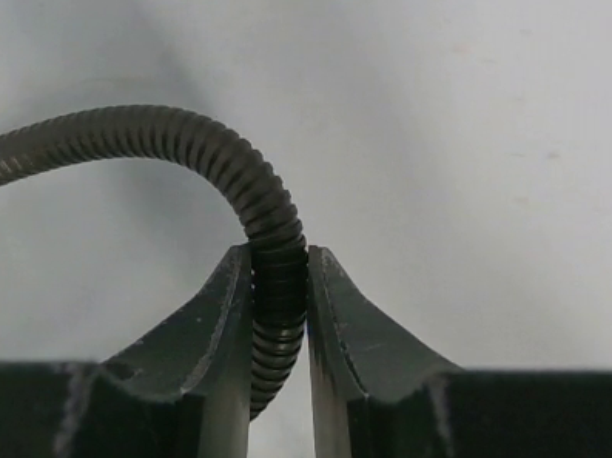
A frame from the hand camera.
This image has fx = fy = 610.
> Find which of the hose seen at 94,136 and the spot at pixel 71,286 lies farther from the camera.
The spot at pixel 71,286
> If I'm looking through this camera, how far away is the spot at pixel 564,147?
20.8 cm
> Say the depth of the spot at pixel 489,88.
20.5 cm
> What distance separates the spot at pixel 481,51 from the camera?
20.3 cm
> How far is the spot at pixel 481,51 away from the hose seen at 94,136?
12.9 cm
